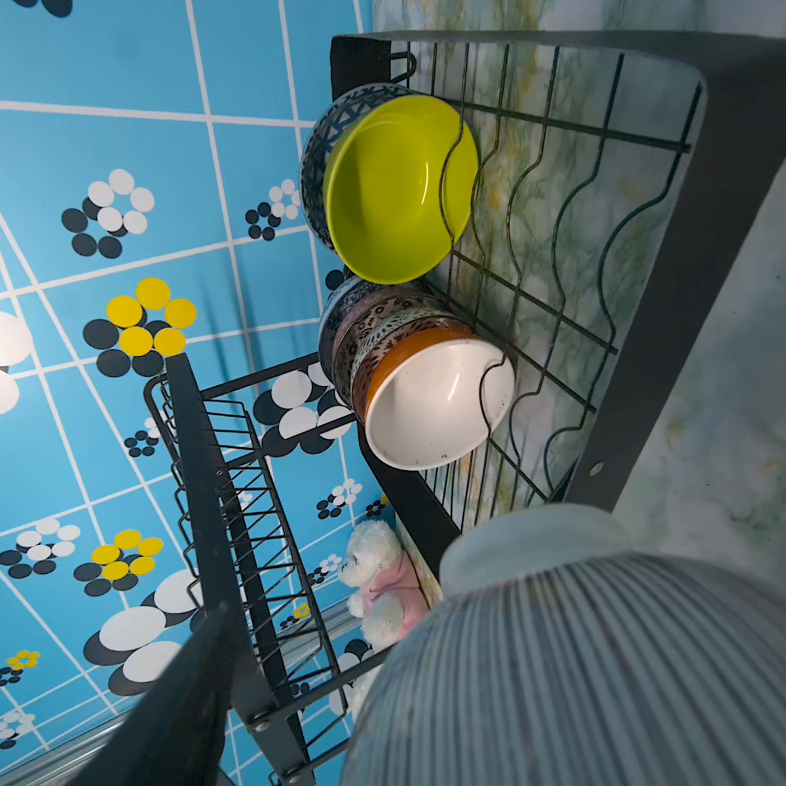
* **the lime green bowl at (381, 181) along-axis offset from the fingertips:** 29 cm
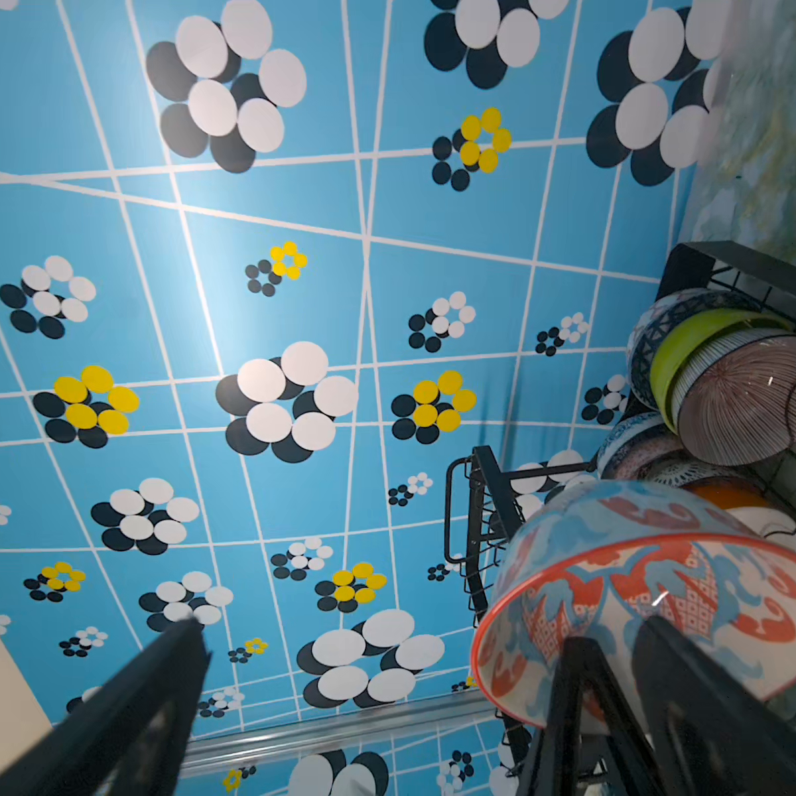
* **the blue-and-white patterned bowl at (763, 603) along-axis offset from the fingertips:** 6 cm
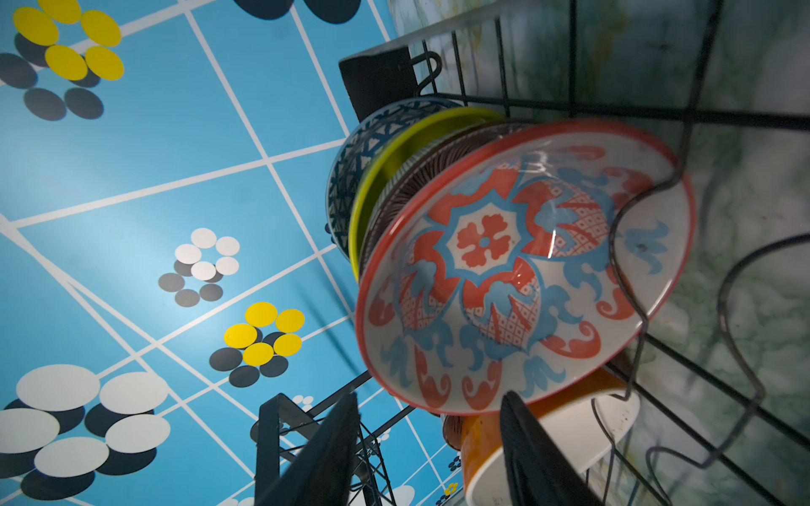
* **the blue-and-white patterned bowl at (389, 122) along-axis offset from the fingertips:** 8 cm
